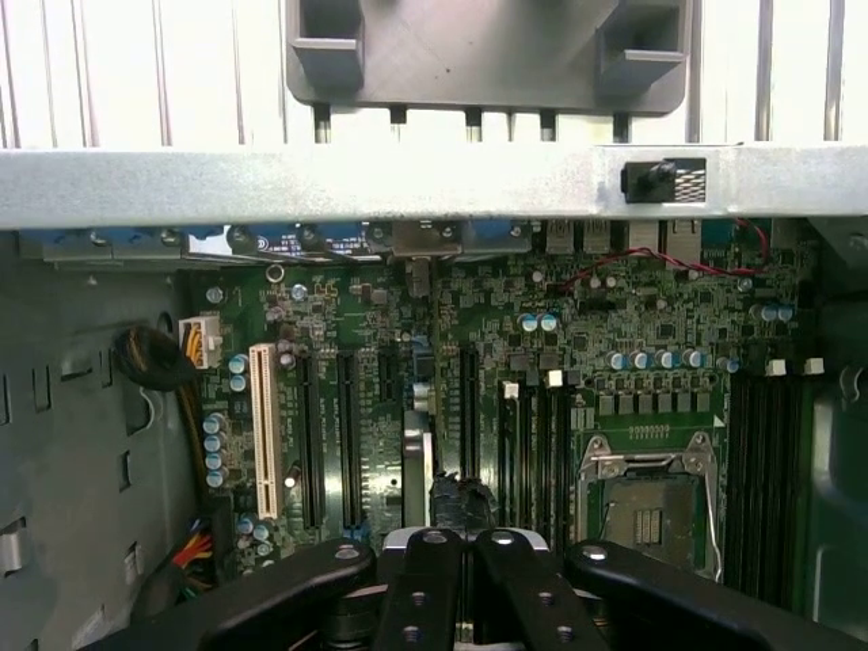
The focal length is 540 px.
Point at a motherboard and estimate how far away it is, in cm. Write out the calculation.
Position in the image: (549, 379)
Endpoints: (203, 407), (729, 402)
Size in the image = √((729 − 203)² + (407 − 402)²) = 526 px
Real size ≈ 27.4 cm
Distance = focal length × real size ÷ size in the image = 540 × 27.4 ÷ 526 = 28.1 cm
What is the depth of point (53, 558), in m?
0.168
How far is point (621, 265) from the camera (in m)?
0.271
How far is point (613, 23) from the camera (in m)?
0.254
